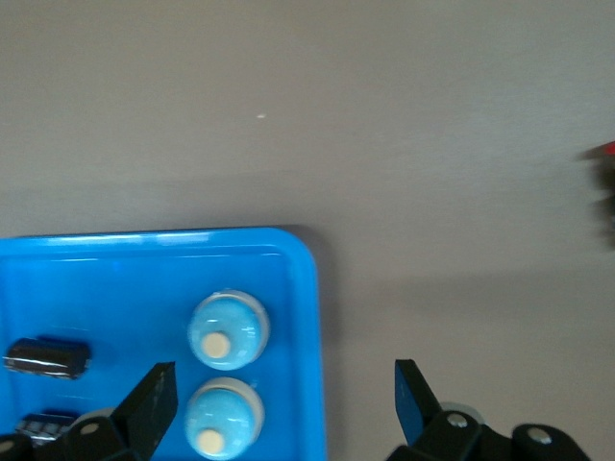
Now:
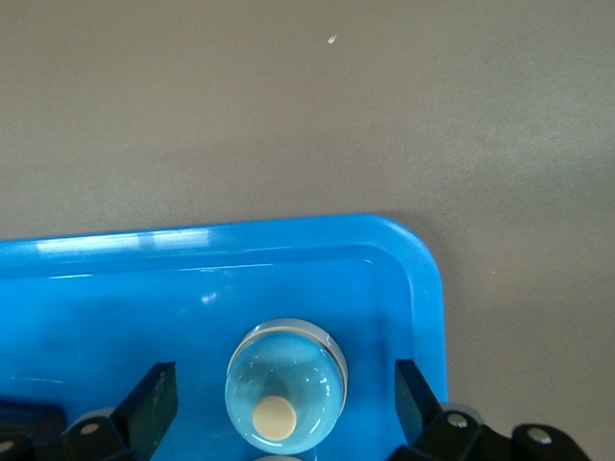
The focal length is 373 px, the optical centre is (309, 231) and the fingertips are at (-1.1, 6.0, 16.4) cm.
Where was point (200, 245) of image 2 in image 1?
[179, 242]
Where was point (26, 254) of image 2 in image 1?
[65, 245]
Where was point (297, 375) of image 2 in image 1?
[233, 323]
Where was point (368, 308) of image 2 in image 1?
[280, 285]
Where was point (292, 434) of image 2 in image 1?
[228, 357]
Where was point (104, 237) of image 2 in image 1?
[118, 235]
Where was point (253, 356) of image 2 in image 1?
[208, 312]
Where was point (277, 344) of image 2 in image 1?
[222, 304]
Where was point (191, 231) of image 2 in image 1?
[173, 234]
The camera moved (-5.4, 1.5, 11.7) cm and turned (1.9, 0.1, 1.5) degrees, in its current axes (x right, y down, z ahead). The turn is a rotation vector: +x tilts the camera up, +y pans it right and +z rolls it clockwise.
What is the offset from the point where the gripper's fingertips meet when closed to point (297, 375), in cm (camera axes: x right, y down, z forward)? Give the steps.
In image 1: (233, 323)
Lens distortion: small
With the camera's turn undone = (233, 323) rotated by (-1.9, -0.1, -1.5) degrees = (234, 338)
Shift in x = 234 − 297 = -63 px
Pixels from centre = 234 − 309 = -75 px
Depth = (focal length × move right − pixels from centre × move ahead) / shift = (373 × (-5.4) − (-75) × 11.7) / (-63) = (-2014.2 − (-877.5)) / (-63) = -1136.7 / (-63) = 18.0 cm
Right of the camera = (x − centre x) × depth / focal length = (297 − 309) × 18.0 / 373 = -0.6 cm
Down from the camera = (y − centre y) × depth / focal length = (375 − 231) × 18.0 / 373 = 6.9 cm
Offset = (right, down, depth) − fingertips = (-0.6, 6.9, 18.0) − (-1.1, 6.0, 16.4) = (0.5, 0.9, 1.6) cm
Between the fingers? maybe
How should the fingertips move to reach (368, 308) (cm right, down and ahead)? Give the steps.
In image 1: (280, 285)
Lens distortion: small
With the camera's turn undone = (280, 285) rotated by (-1.9, -0.1, -1.5) degrees = (281, 298)
Shift in x = 281 − 368 = -87 px
Pixels from centre = 281 − 309 = -28 px
Depth = (focal length × move right − pixels from centre × move ahead) / shift = (373 × (-5.4) − (-28) × 11.7) / (-87) = (-2014.2 − (-327.6)) / (-87) = -1686.6 / (-87) = 19.4 cm
Right of the camera = (x − centre x) × depth / focal length = (368 − 309) × 19.4 / 373 = 3.1 cm
Down from the camera = (y − centre y) × depth / focal length = (308 − 231) × 19.4 / 373 = 4.0 cm
Offset = (right, down, depth) − fingertips = (3.1, 4.0, 19.4) − (-1.1, 6.0, 16.4) = (4.2, -2.0, 3.0) cm
Between the fingers? no
